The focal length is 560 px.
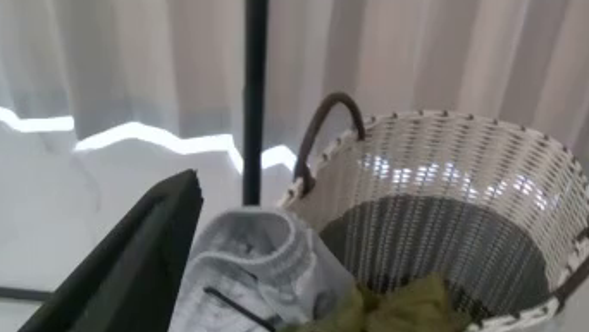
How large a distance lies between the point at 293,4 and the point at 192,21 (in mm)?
250

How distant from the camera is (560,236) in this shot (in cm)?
70.6

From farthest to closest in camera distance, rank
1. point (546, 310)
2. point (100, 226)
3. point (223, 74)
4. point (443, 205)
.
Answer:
point (223, 74)
point (100, 226)
point (443, 205)
point (546, 310)

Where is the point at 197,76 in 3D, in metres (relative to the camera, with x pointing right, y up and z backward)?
(-0.235, 0.220, -1.446)

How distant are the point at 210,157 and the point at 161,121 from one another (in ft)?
0.630

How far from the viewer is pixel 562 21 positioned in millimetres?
1203

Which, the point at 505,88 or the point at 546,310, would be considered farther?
the point at 505,88

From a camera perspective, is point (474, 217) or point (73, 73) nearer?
point (474, 217)

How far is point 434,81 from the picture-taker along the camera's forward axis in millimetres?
1337

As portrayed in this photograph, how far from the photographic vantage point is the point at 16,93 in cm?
152.7

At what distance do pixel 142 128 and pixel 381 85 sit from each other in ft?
2.059

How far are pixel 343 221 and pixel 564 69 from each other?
812mm

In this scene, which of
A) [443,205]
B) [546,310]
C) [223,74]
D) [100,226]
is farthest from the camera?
[223,74]

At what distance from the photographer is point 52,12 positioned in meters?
1.363

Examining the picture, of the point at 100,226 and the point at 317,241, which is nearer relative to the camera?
the point at 317,241

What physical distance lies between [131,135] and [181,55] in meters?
0.243

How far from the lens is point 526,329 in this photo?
1.500ft

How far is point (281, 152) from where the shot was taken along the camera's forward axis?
1.461 m

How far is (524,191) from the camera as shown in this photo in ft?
2.622

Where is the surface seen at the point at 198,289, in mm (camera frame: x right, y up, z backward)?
(-77, -103, -467)

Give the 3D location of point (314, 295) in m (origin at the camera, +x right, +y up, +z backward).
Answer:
(0.017, -0.107, -0.457)

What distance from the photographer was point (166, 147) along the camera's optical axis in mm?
1447

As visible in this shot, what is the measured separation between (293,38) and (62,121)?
638 mm
